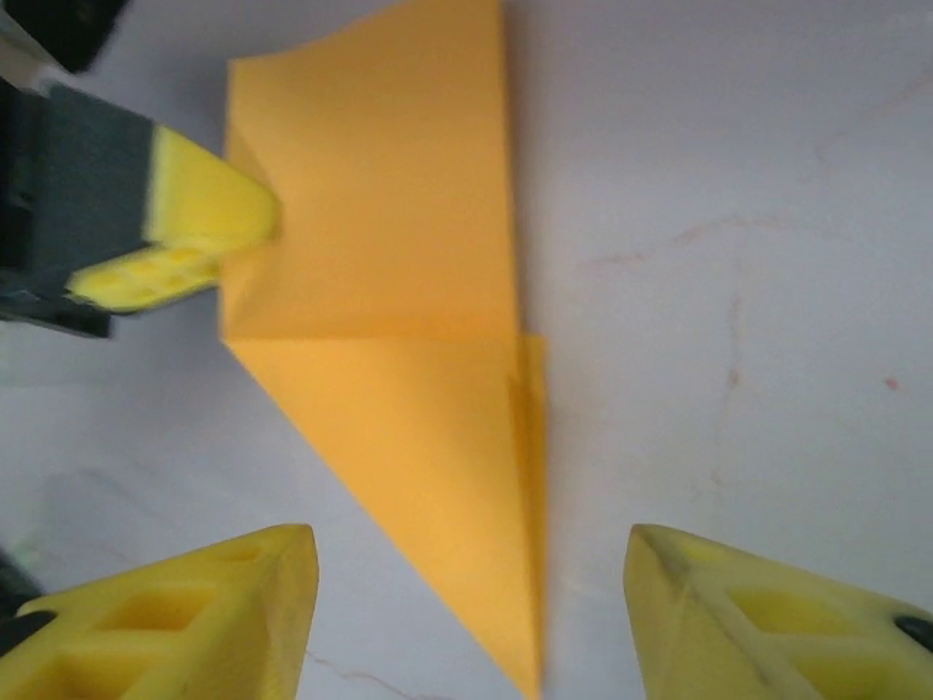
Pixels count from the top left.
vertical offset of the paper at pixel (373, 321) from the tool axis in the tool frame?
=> up 0.4 cm
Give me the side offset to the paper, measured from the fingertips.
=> left 2.9 cm
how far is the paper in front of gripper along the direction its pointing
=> 8.6 cm
